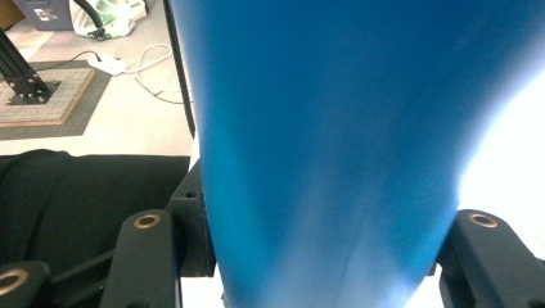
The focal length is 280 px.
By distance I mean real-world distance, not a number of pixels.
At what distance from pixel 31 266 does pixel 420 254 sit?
0.088 meters

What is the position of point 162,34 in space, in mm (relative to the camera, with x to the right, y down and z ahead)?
(-744, -827, 1896)

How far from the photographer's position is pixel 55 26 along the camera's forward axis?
1.927 meters

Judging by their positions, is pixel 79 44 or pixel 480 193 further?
pixel 79 44

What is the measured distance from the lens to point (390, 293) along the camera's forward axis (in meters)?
0.070

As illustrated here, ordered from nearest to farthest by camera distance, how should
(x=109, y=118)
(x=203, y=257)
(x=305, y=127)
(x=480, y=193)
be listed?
(x=305, y=127), (x=203, y=257), (x=480, y=193), (x=109, y=118)

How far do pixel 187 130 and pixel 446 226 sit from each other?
1279 mm

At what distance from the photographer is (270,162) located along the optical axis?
50 millimetres

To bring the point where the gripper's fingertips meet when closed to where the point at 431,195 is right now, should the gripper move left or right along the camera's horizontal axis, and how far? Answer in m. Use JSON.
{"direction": "right", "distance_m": 0.022}

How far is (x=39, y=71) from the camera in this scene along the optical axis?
5.473 feet

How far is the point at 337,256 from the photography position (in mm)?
60

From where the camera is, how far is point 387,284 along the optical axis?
6.8cm

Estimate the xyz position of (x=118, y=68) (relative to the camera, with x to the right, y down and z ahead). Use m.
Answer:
(-0.888, -0.503, 1.614)

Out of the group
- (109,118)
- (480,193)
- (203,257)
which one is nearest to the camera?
(203,257)

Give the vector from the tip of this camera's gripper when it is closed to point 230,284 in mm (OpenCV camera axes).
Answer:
(-21, 28, -34)

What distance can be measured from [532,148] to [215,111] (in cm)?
25.7

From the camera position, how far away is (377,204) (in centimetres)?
5.3

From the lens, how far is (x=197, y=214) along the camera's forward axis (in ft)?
0.257

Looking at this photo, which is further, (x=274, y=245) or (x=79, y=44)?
(x=79, y=44)

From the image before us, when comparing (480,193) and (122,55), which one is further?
(122,55)

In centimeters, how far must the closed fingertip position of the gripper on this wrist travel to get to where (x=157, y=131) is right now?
128.1

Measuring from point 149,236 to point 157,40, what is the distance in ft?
6.779

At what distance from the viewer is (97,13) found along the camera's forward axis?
69.03 inches

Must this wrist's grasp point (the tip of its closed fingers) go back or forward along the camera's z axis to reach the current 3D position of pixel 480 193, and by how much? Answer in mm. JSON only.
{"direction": "forward", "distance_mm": 73}

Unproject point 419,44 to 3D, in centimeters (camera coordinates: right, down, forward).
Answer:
(2.0, -1.5, 3.7)

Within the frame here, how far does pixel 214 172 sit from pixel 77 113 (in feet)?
5.522

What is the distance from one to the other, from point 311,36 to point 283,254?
0.149 ft
